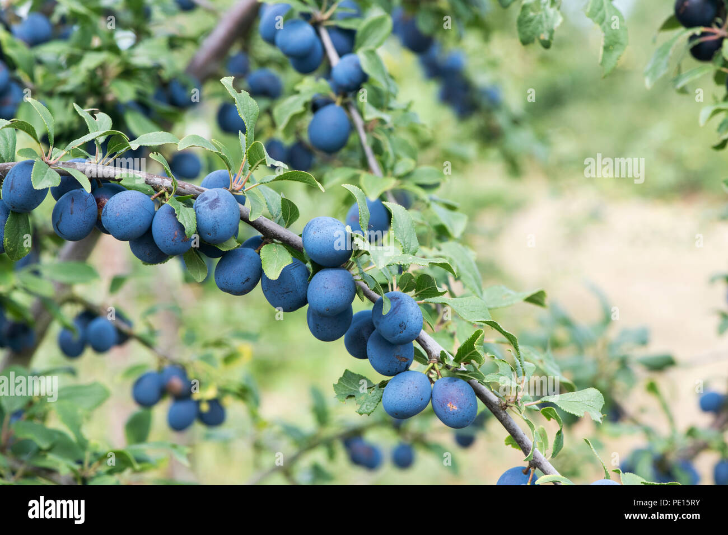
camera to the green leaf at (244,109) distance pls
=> 553 mm.
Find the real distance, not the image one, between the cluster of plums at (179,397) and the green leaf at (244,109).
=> 470 mm.
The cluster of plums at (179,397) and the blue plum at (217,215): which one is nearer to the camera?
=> The blue plum.
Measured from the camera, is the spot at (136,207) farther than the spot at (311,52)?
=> No.
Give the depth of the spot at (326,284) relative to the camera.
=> 520 mm.
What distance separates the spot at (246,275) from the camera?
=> 540 mm.
